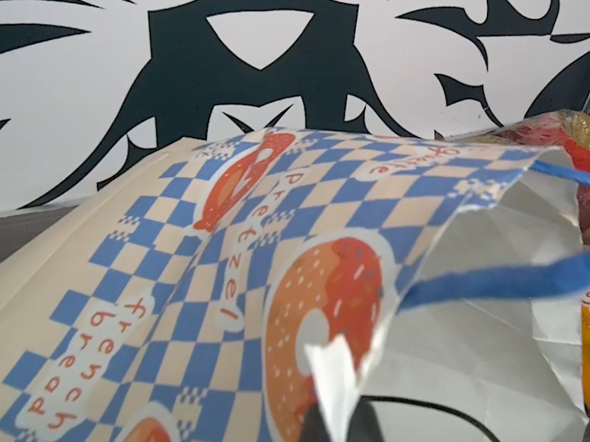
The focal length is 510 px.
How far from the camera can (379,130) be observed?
677mm

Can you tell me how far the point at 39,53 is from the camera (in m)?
0.467

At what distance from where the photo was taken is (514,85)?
2.378 feet

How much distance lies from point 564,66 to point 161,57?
1.993ft

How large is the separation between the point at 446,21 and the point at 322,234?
1.897 ft

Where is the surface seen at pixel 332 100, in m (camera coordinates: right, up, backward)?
(0.048, 0.143, -0.618)

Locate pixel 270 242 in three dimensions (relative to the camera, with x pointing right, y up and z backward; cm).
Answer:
(-0.5, -0.4, -13.1)

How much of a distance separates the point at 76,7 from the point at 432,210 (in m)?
0.449

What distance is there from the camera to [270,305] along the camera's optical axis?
11.6 cm

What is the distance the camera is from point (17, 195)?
543 mm

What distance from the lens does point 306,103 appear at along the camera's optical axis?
1.992 ft

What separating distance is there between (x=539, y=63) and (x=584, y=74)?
0.112m

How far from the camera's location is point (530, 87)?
74.0cm

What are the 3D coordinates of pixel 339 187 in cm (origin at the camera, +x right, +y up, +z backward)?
(1.2, 0.9, -13.1)

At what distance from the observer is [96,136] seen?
0.537 m

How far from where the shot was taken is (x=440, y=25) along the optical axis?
0.610 metres
